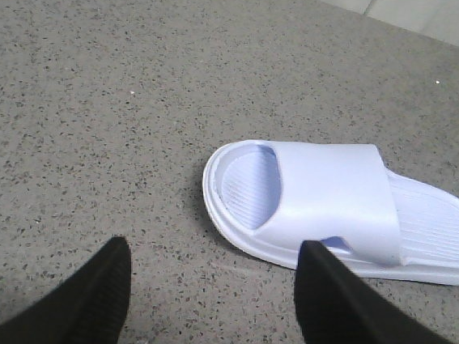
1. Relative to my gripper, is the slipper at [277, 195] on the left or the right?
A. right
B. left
A.
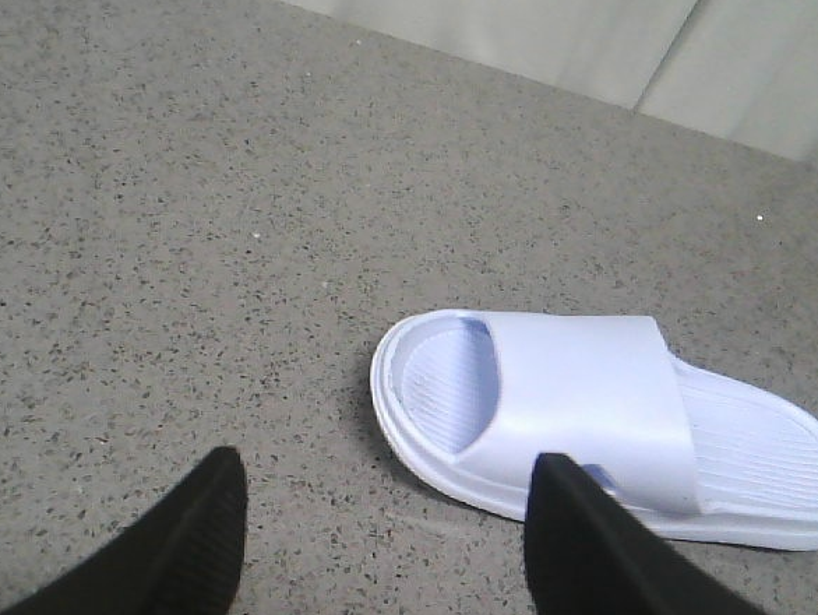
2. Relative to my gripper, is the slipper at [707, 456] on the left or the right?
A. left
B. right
B.
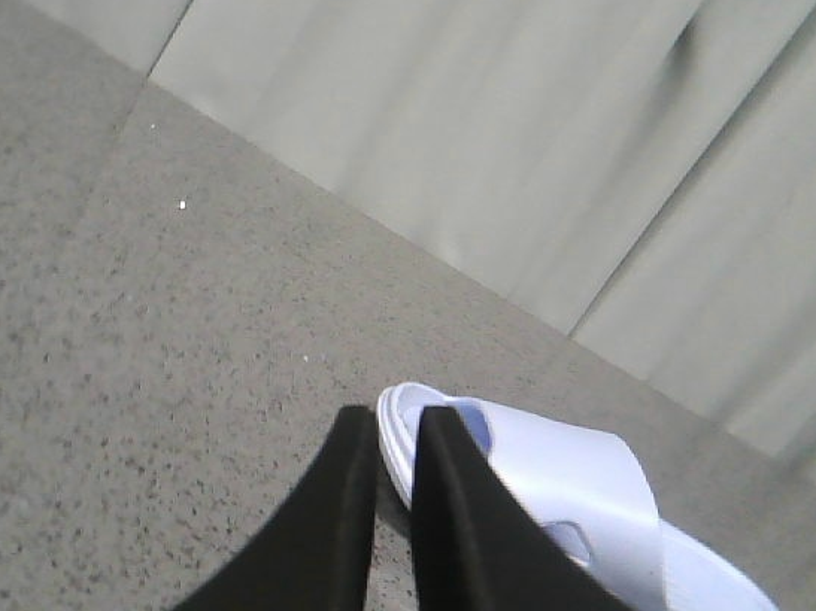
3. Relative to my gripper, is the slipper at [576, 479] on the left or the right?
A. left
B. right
B.
